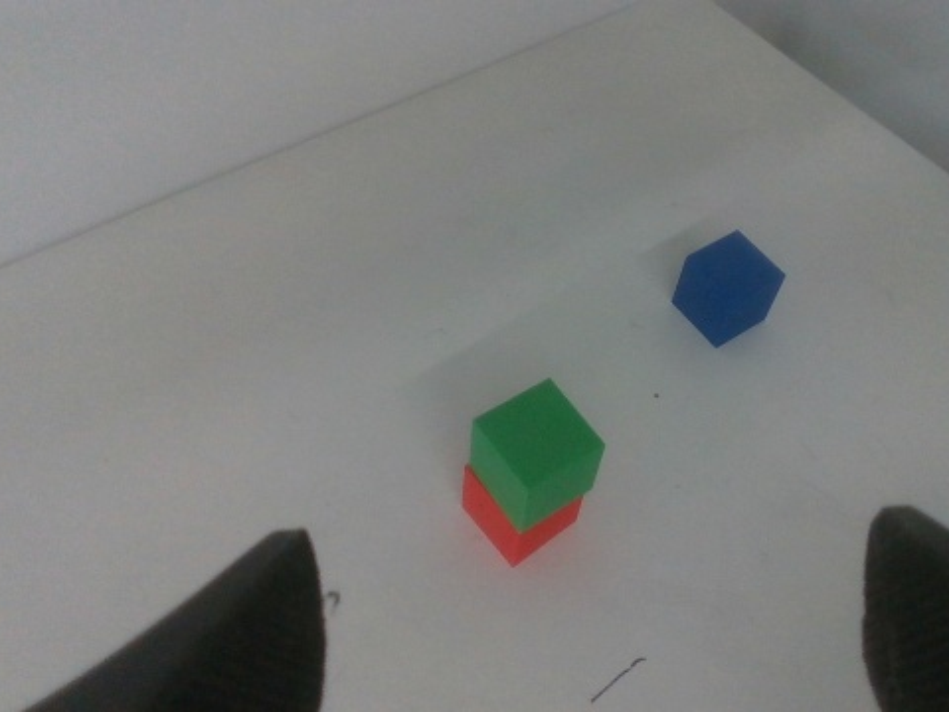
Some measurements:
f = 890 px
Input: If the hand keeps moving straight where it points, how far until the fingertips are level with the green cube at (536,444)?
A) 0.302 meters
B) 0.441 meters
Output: A)
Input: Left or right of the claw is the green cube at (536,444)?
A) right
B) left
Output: B)
